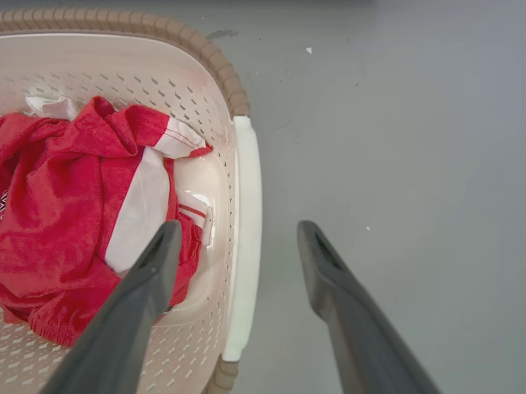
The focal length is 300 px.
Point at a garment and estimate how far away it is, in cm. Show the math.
Pixel: (78, 173)
Edge pixels: (33, 329), (121, 110)
Apparent size = sqrt((121 - 33)^2 + (329 - 110)^2) = 236 px
Physical size ≈ 20.8 cm
Depth = focal length * physical size / apparent size = 300 * 20.8 / 236 = 26.4 cm
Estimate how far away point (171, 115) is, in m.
0.268
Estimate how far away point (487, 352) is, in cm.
28.8
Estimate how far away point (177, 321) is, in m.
0.284
